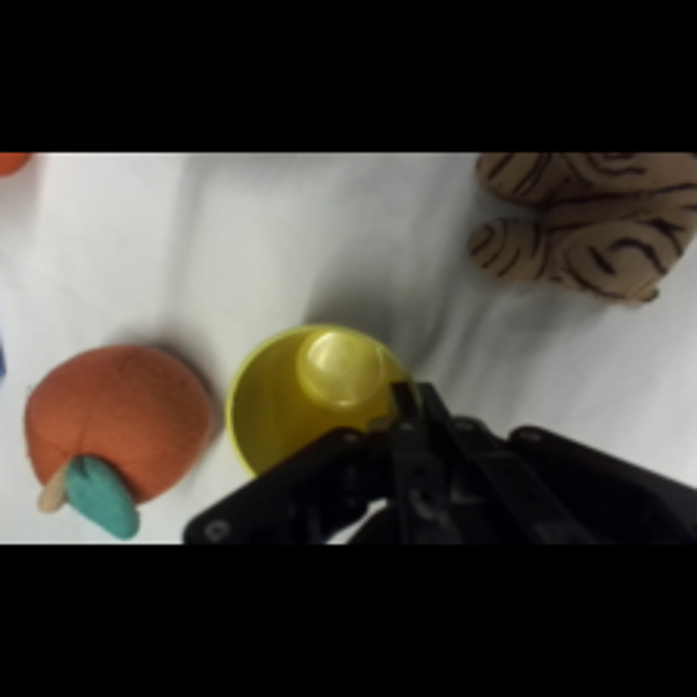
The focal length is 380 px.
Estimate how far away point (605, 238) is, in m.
0.140
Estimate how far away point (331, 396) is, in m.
0.221
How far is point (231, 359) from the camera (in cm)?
23.9
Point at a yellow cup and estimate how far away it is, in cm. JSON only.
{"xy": [287, 409], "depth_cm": 20.3}
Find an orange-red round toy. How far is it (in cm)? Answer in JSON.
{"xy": [126, 412], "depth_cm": 18.6}
